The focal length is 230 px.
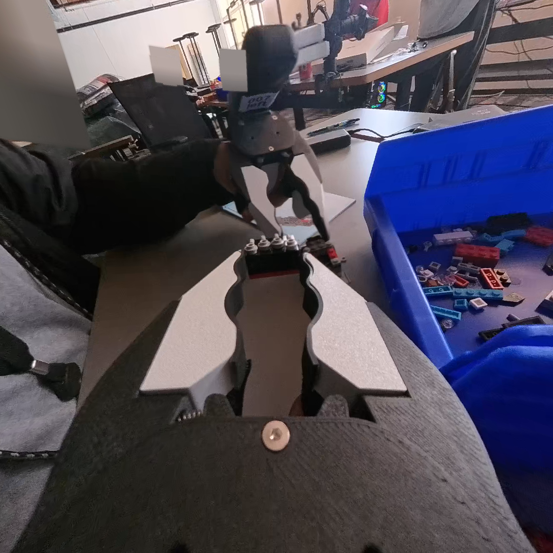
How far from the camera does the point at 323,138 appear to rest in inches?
20.22

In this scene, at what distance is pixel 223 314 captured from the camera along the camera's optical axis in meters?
0.087

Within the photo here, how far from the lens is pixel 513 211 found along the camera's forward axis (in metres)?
0.248

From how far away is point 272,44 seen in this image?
0.178 meters

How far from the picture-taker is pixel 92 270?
368mm

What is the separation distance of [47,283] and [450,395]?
0.393 m

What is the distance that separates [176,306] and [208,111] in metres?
3.676

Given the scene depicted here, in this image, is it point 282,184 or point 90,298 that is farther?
point 90,298

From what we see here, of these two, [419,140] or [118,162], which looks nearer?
[419,140]

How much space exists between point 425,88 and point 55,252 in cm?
185.2

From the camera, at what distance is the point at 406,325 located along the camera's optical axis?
0.155 metres

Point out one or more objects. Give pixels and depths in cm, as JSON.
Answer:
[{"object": "model", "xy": [326, 253], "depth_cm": 24.1}]

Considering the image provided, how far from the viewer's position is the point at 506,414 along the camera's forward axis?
0.092 metres

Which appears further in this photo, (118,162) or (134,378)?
(118,162)

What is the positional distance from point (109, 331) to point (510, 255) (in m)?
0.430

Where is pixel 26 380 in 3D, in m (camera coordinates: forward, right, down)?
(0.192, -0.207, 0.086)

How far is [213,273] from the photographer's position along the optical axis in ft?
0.363

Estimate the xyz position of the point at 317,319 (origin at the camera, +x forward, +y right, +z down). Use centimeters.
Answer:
(8.7, 1.5, 1.6)
